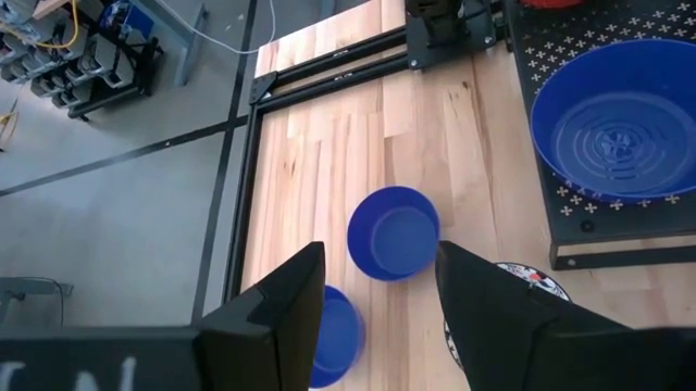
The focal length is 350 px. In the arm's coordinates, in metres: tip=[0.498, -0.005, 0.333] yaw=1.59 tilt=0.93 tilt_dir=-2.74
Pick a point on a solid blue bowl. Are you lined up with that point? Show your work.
Solid blue bowl: at (342, 330)
Spot straight below the gripper: (501, 349)
Offset right in the picture: about -0.190 m
Offset up in the picture: about 0.030 m
Picture right, in the arm's axes = (cos(yaw), sin(yaw)) = (cos(1.59), sin(1.59)) = (-0.019, 1.000)
Picture up, in the arm's axes = (-sin(yaw), cos(yaw)) = (-1.000, -0.019)
Move = offset right * picture right + offset up * picture up = -0.190 * (-0.019, 1.000) + 0.030 * (-1.000, -0.019) = (-0.026, -0.191) m
New position = tip + move = (0.498, -0.005) + (-0.026, -0.191) = (0.472, -0.196) m
Distance to move = sqrt((-0.026)^2 + (-0.191)^2) = 0.193 m
Lined up (within 0.02 m)? 0.193 >= 0.02, so no
